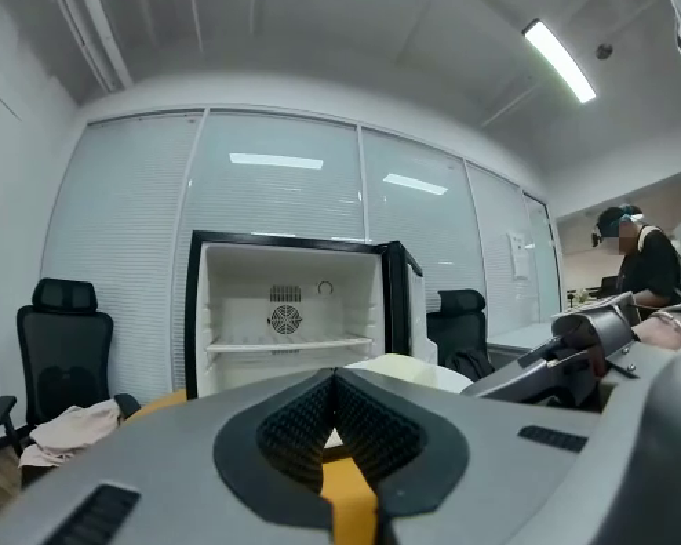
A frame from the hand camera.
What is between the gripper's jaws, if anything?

Nothing clearly held; a yellow-orange strip is visible there

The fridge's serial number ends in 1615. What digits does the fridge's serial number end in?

1615

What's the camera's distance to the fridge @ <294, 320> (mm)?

approx. 559 mm

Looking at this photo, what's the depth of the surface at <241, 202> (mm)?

approx. 1008 mm

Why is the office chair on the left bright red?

It isn't red; it's black.

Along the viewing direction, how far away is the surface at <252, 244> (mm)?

approx. 361 mm

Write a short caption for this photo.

Gripper facing an open mini fridge in an office

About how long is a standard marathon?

A standard marathon is about 42.2 kilometres long.

